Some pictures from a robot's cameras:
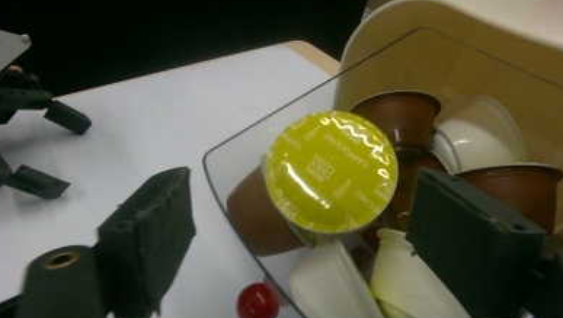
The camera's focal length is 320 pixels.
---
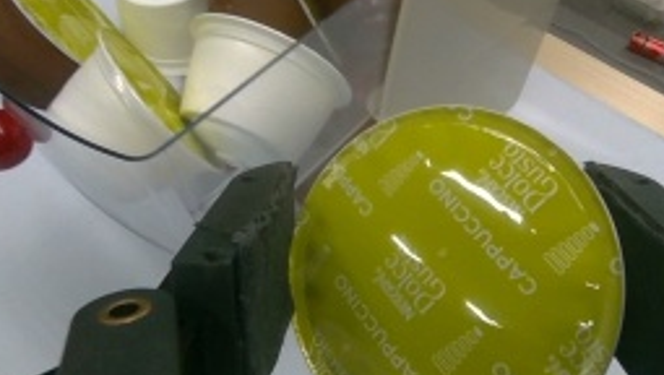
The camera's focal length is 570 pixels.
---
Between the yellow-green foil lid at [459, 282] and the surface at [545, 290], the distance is 12 millimeters.
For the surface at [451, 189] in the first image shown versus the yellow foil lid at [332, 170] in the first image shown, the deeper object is the yellow foil lid at [332, 170] in the first image shown.
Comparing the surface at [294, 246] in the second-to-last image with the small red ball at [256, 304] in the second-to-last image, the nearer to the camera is the small red ball at [256, 304] in the second-to-last image.
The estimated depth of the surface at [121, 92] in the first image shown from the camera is 406 millimeters.
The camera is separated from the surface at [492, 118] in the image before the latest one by 164 millimeters.
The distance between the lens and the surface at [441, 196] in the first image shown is 81 millimeters.
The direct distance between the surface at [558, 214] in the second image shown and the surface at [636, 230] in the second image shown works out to 13 millimeters.
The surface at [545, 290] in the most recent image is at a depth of 76 millimeters.
